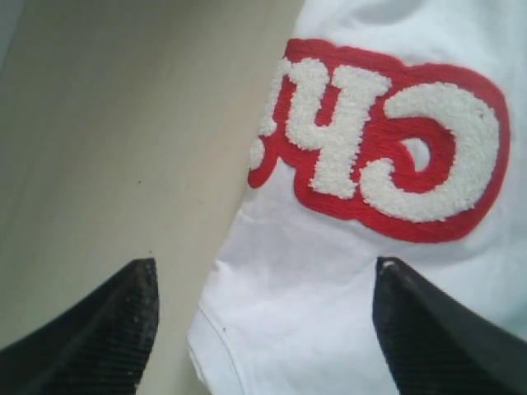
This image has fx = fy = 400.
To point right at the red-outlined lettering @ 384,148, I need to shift 0.065 m right and 0.010 m up.
